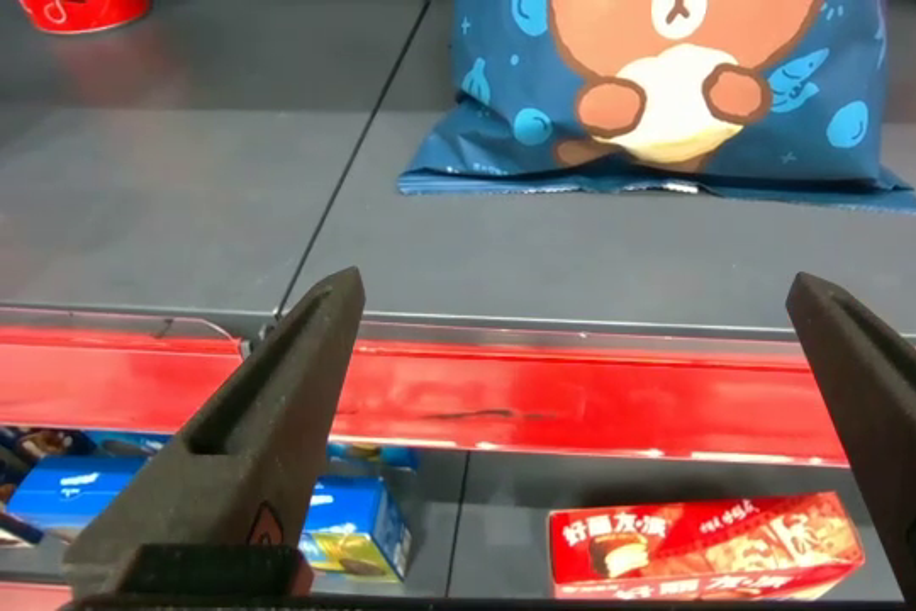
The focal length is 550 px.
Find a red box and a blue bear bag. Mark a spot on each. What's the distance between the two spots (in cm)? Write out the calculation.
Red box: pixel (704, 543), depth ≈ 43.1 cm
Blue bear bag: pixel (670, 85), depth ≈ 19.2 cm
Difference in the image plane ≈ 27.6 cm
Depth difference = 43.1 − 19.2 = 23.9 cm
Straight-line distance = √(difference in the image plane² + depth difference²) = √(27.6² + 23.9²) = 36.5 cm
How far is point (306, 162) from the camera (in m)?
0.25
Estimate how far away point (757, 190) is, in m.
0.23
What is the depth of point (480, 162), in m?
0.23
